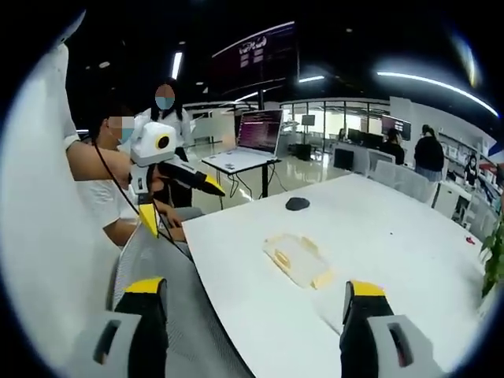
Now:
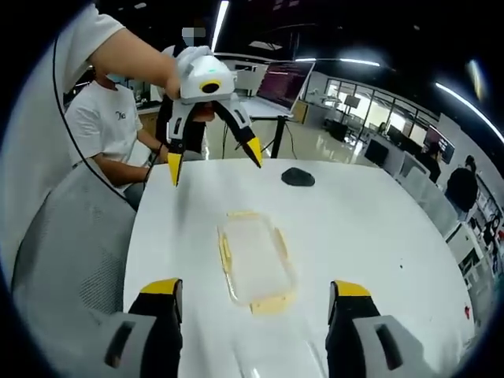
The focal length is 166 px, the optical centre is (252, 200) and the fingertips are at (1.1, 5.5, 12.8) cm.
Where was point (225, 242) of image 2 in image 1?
[279, 253]
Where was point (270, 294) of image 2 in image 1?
[319, 273]
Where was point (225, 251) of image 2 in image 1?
[282, 259]
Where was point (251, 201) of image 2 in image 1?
[274, 228]
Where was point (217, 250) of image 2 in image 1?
[272, 263]
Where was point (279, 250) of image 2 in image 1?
[310, 249]
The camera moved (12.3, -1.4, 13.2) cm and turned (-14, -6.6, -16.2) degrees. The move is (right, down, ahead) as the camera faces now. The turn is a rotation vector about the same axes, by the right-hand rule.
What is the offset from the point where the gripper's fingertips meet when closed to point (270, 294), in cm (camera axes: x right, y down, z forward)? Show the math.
In image 1: (319, 273)
Lens distortion: too large to triangulate
Depth ≈ 22.7 cm
Right of the camera ≈ 2.7 cm
Down from the camera ≈ 14.6 cm
From the fingertips = (right, down, depth) - fingertips = (2.7, 14.6, 22.7) - (1.1, 5.5, 12.8) = (1.6, 9.1, 9.9) cm
Between the fingers? no
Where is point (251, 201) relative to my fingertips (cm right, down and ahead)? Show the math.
In image 1: (274, 228)
Lens distortion: small
With the camera's turn undone = (274, 228) rotated by (14, 6.6, 16.2) degrees = (290, 196)
Shift in x = 290 - 251 = 39 px
Pixels from centre = 290 - 252 = 38 px
Depth = (focal length * move right - pixels from centre * move ahead) / shift = (166 * 12.3 - 38 * 13.2) / 39 = (2041.8 - 501.6) / 39 = 1540.2 / 39 = 39.5 cm
Right of the camera = (x - centre x) * depth / focal length = (251 - 252) * 39.5 / 166 = -0.2 cm
Down from the camera = (y - centre y) * depth / focal length = (201 - 200) * 39.5 / 166 = 0.2 cm
From the fingertips = (right, down, depth) - fingertips = (-0.2, 0.2, 39.5) - (1.1, 5.5, 12.8) = (-1.3, -5.3, 26.7) cm
Between the fingers? no
